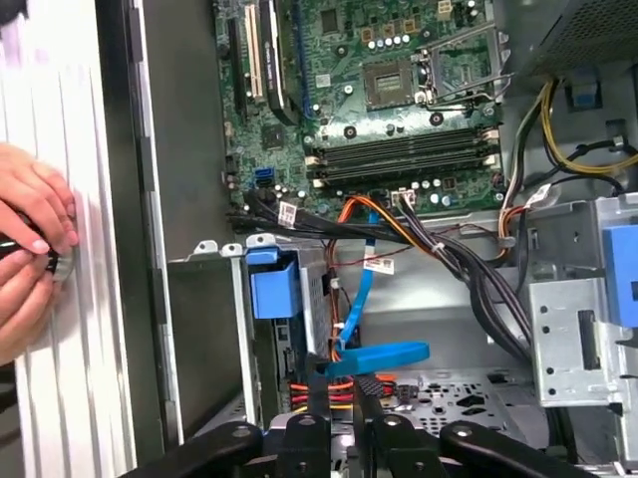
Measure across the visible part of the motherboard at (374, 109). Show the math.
Actual size ≈ 24.8 cm
Opposite edges: (224, 109), (499, 109)
Size in pixels = 499 − 224 = 275 px
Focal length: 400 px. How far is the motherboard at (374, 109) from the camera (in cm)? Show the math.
Distance from the camera = focal length × actual size / size in pixels = 400 × 24.8 / 275 = 36.1 cm
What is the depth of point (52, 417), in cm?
44.3
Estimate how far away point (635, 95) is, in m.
0.318
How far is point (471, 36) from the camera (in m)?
0.324
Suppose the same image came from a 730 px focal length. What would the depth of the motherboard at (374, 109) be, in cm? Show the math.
Distance from the camera = focal length × actual size / size in pixels = 730 × 24.8 / 275 = 65.8 cm
